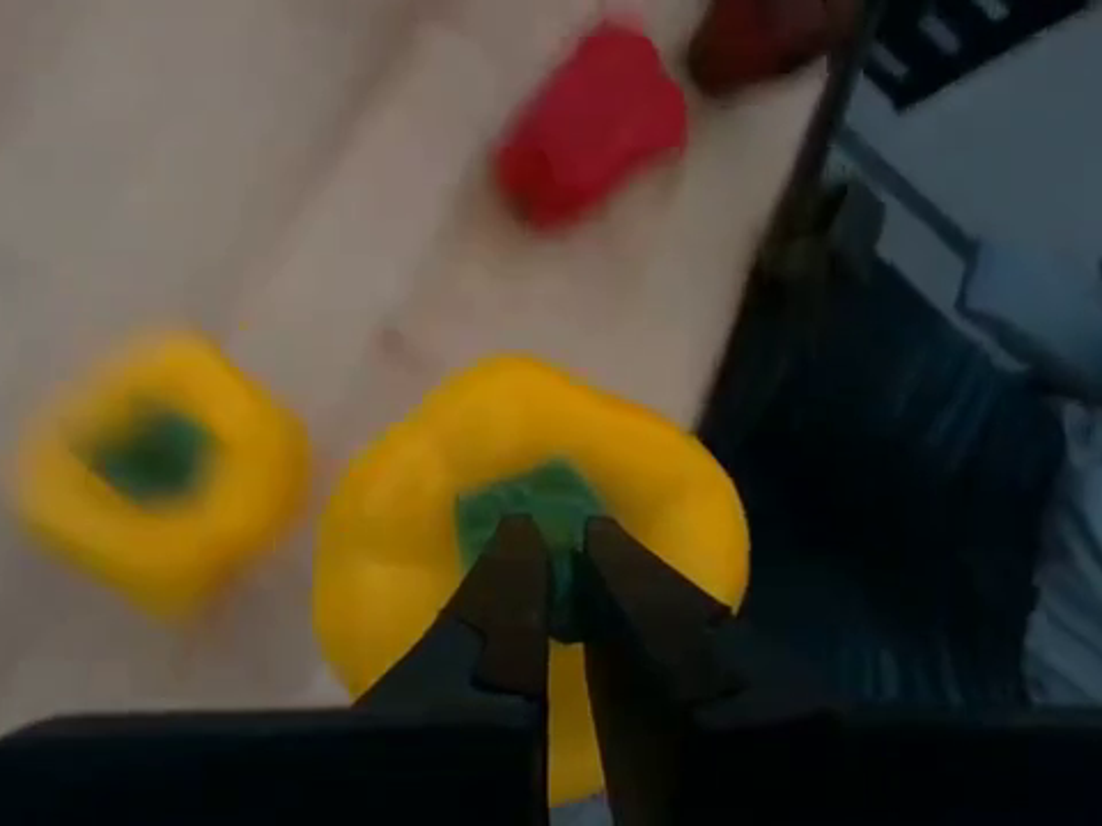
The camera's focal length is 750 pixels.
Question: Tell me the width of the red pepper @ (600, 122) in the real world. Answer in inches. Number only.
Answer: 1.9

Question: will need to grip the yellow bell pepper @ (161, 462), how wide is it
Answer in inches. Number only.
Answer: 2.5

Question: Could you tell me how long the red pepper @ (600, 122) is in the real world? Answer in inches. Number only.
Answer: 3.1

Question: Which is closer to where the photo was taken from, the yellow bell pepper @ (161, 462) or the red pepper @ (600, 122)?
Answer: yellow bell pepper

